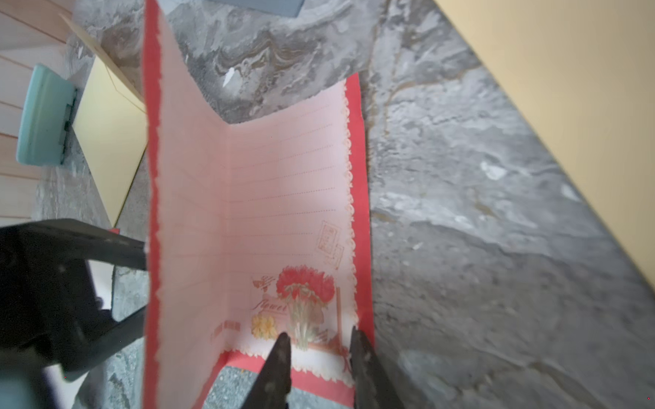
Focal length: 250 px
From the lens, the spot at (323, 193) is about 11.5 cm away.
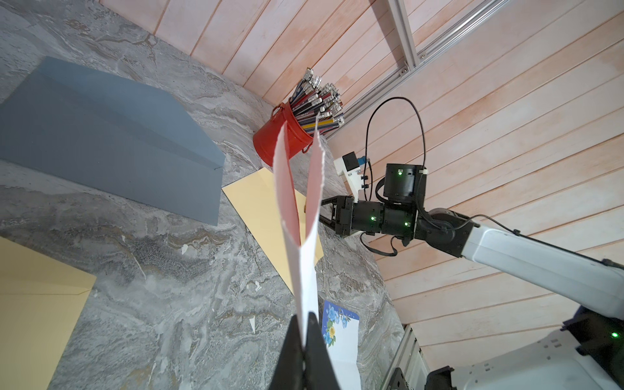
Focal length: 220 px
From the lens, the spot at (214, 233) is about 30.8 cm away.
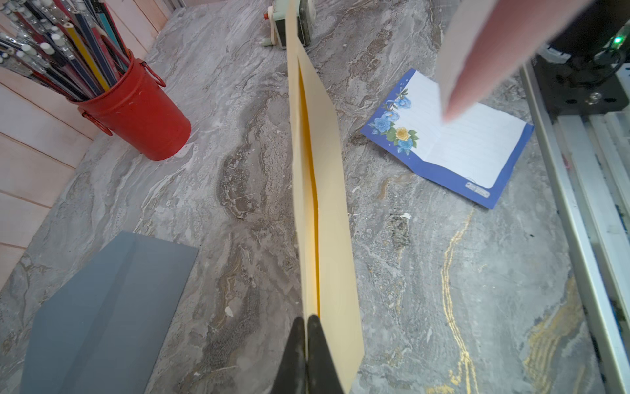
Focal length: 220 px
From the lens, the spot at (366, 179) is about 27.5 cm away.
